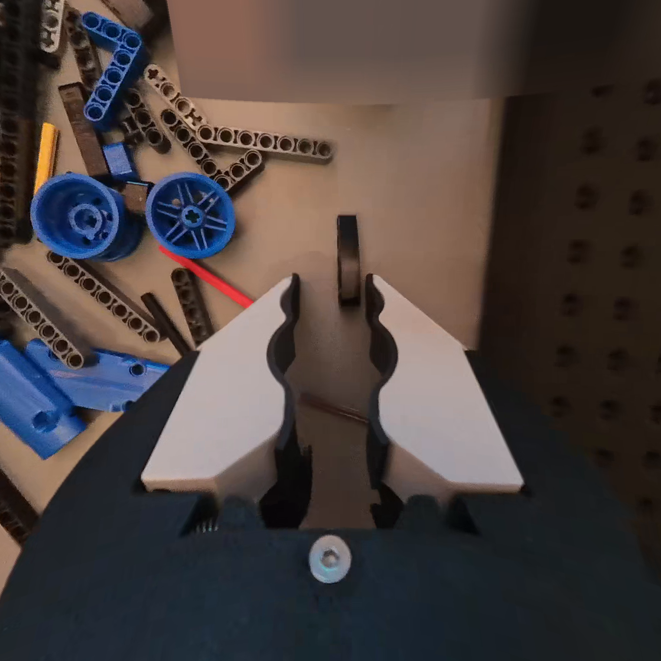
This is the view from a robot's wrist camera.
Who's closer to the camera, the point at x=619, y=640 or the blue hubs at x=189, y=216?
The point at x=619, y=640.
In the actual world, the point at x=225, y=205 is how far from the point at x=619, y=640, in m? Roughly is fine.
About 0.14 m.
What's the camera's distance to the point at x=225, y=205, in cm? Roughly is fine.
About 13 cm.
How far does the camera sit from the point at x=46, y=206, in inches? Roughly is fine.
About 5 in.
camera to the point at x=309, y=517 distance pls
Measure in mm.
About 169 mm.
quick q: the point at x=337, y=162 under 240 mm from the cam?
Yes.
